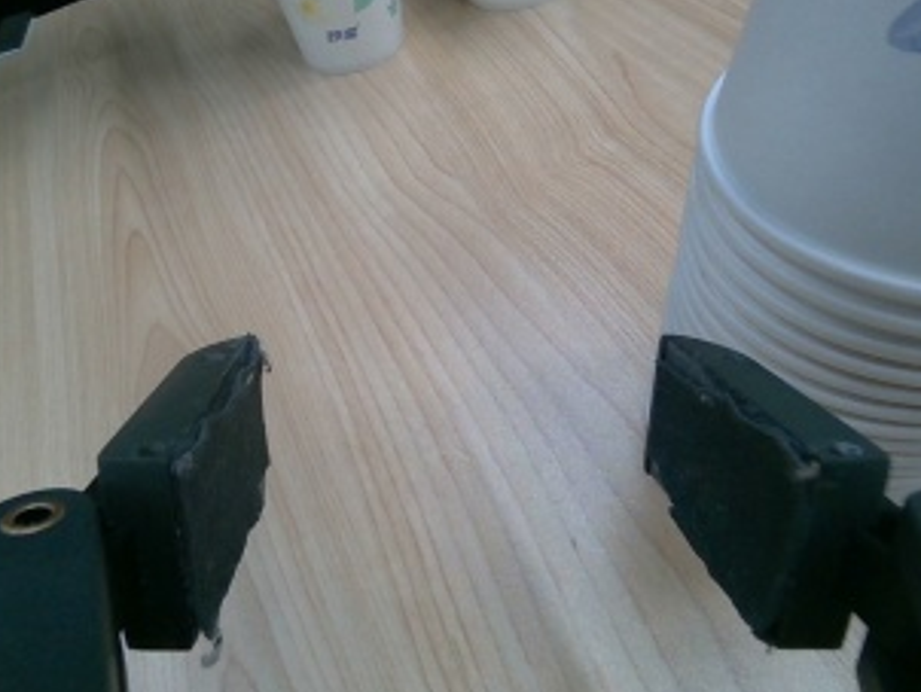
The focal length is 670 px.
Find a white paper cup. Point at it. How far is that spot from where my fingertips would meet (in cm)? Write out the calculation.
Where the fingertips would meet: pixel (456, 385), depth ≈ 11.2 cm
White paper cup: pixel (340, 13), depth ≈ 30.3 cm
Ahead = object depth - fingertip depth = 30.3 - 11.2 = 19.1 cm
Right of the fingertips ≈ -3.8 cm
Down from the fingertips ≈ -16.0 cm
Distance = √(ahead² + right² + down²) = √(19.1² + (-3.8)² + (-16.0)²) = 25.2 cm
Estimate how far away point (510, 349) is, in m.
0.21
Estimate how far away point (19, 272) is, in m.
0.28
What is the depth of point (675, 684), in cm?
15.0
